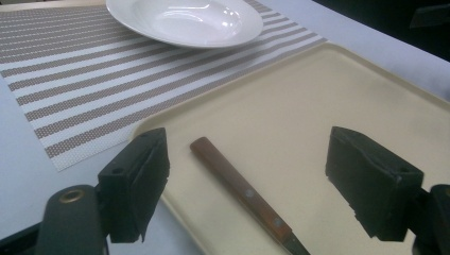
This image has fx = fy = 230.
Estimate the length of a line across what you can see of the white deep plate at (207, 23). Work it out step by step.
True size ~ 18.7 cm
Edge pixels: (122, 23), (261, 23)
Size in the image = 261 - 122 = 139 px
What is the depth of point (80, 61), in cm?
25.3
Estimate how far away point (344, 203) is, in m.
0.191
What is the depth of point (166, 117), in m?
0.210
